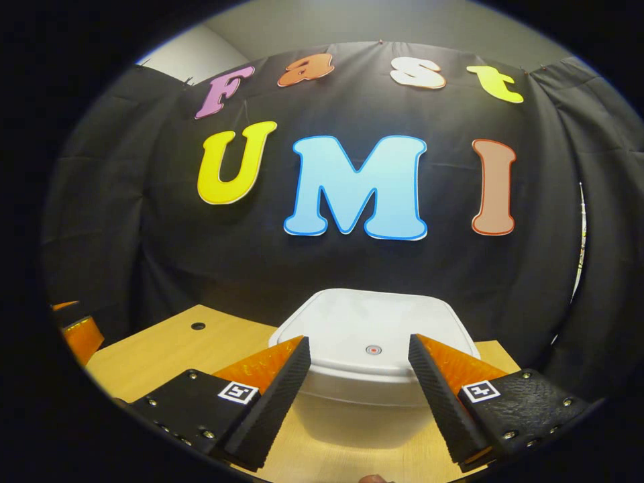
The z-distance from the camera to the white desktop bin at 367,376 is 13.9 cm.
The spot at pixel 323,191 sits 53.1 cm from the camera.
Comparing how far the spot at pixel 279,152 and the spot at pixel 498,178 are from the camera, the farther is the spot at pixel 279,152.
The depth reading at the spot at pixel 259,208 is 60.2 cm.
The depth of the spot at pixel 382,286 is 53.2 cm.
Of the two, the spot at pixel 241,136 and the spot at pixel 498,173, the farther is the spot at pixel 241,136.
